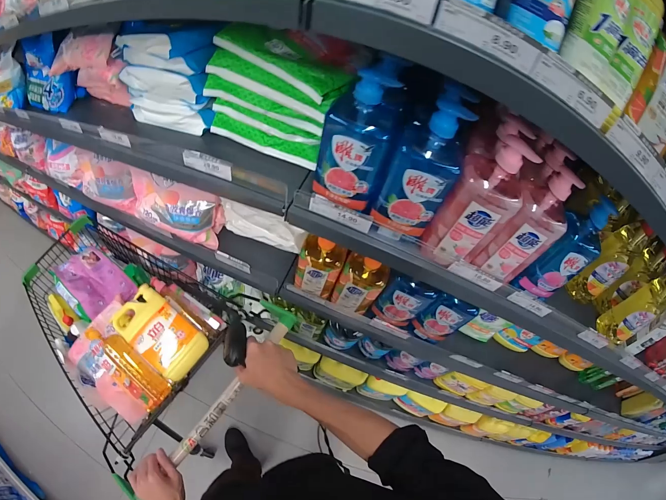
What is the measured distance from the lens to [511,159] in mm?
331

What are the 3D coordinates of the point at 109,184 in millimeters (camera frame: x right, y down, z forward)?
(-599, -186, 675)

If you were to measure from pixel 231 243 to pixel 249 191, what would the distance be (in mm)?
351

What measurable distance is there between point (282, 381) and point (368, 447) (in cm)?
18.2

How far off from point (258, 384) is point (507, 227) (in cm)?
46.3

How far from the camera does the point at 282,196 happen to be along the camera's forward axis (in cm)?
49.8

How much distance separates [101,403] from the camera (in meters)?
0.563

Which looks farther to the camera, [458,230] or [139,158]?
[139,158]

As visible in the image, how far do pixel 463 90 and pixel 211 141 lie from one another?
0.471 m

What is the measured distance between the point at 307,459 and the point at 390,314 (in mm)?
426

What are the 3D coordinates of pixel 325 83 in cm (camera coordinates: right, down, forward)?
(-0.2, -24.9, 42.1)

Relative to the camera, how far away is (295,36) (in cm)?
43.9

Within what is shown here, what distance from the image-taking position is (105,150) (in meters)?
0.524

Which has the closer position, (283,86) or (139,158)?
(283,86)

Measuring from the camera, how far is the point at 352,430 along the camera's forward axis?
42.8 centimetres

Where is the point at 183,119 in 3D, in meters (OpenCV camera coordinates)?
(-0.287, -0.265, 0.531)

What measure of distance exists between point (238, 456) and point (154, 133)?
1.317 meters

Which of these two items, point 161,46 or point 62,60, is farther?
point 62,60

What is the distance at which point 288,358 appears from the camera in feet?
1.722

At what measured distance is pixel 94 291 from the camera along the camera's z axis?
2.377ft

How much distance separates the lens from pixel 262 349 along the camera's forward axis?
51.7 centimetres
